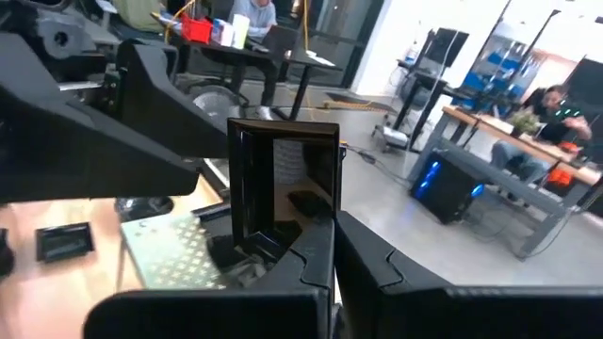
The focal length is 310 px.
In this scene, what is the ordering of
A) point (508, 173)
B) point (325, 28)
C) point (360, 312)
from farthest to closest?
point (325, 28) → point (508, 173) → point (360, 312)

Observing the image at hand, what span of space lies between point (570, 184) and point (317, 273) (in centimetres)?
335.3

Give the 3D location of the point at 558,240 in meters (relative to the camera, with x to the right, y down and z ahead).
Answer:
(2.624, 0.740, 3.178)

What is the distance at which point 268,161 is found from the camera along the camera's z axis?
134 mm

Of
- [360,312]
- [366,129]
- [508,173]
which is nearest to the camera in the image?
[360,312]

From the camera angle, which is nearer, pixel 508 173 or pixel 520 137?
pixel 520 137

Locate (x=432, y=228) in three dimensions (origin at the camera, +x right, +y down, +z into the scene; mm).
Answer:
(1056, 492, 2580)

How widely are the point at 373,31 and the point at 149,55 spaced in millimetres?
5443

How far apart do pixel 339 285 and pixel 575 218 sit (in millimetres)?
5164

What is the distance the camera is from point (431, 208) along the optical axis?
2.813 meters

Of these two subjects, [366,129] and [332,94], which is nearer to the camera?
[366,129]

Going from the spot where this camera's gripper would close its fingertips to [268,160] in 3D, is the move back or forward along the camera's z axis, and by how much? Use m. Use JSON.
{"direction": "forward", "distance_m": 0.024}

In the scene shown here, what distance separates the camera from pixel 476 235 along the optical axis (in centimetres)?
271.1

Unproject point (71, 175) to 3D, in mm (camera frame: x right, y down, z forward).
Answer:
(-84, 2, 108)

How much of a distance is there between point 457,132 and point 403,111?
35.20 inches

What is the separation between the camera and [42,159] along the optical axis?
10.5cm

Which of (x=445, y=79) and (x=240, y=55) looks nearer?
(x=240, y=55)

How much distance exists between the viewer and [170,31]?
2263 mm

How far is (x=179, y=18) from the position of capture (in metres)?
2.278

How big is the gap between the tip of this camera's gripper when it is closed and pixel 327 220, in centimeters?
1.5

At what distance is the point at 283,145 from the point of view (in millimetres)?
126

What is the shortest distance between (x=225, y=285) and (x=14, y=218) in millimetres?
373

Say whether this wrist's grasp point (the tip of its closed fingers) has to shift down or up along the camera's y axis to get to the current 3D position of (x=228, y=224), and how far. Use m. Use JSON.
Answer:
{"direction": "down", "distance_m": 0.045}

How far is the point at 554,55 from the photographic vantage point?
11.789ft

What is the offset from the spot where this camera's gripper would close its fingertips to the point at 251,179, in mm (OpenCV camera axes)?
(-36, -14, 31)

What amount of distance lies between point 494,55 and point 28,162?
17.977ft

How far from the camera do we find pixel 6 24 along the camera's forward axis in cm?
12.0
